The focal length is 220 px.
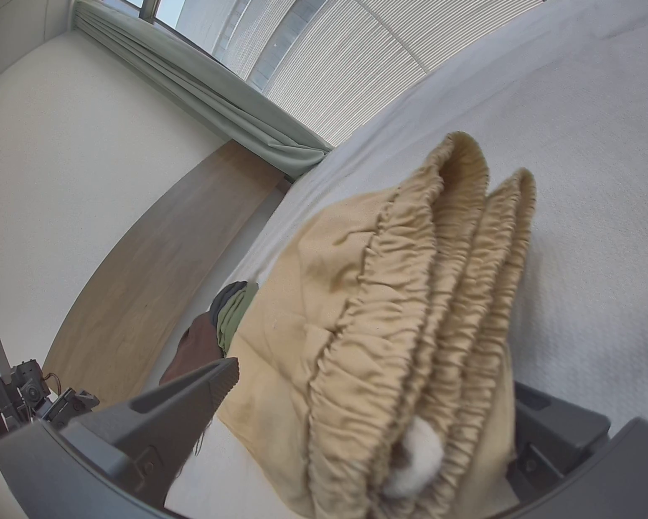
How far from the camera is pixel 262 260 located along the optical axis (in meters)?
0.519

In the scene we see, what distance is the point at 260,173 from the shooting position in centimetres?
116.3

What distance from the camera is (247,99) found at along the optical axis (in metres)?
0.896

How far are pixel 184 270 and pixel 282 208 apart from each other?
0.487 meters

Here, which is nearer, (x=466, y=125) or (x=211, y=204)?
(x=466, y=125)

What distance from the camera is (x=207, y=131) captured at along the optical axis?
1.075m

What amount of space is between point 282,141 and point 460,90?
3.124 ft

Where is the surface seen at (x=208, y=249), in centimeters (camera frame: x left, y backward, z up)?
(51.1, -89.6, 4.0)

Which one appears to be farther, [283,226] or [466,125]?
[283,226]

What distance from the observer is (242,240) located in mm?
1009

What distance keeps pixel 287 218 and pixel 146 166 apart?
2.837 ft

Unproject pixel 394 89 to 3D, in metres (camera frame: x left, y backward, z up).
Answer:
(-0.309, -0.781, 0.763)

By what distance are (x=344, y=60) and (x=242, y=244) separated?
97.6 centimetres

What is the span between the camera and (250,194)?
1.093 meters

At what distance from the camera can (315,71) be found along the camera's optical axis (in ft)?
2.678

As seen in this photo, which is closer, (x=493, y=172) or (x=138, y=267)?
(x=493, y=172)

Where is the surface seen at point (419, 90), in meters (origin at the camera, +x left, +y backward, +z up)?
(-0.271, -0.487, 0.488)

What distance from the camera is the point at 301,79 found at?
0.863 m

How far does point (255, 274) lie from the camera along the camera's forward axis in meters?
0.495

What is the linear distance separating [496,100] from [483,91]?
0.061m

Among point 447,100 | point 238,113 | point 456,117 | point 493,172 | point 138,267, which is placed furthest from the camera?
point 238,113

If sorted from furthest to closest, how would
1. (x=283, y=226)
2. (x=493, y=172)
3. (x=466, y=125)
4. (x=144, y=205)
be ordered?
1. (x=144, y=205)
2. (x=283, y=226)
3. (x=466, y=125)
4. (x=493, y=172)

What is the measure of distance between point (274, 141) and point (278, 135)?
3.6 cm
